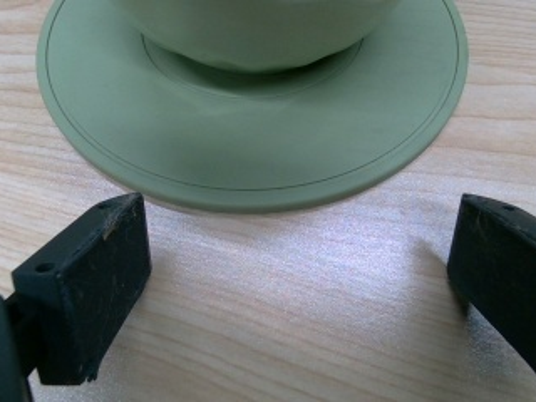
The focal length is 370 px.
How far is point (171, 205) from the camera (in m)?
0.109
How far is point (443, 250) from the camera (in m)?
0.102
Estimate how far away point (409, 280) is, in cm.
9.8
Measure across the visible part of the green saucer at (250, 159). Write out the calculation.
Actual span ≈ 13.7 cm
Edge pixels: (47, 106), (454, 106)
Span in the image = 454 − 47 = 407 px
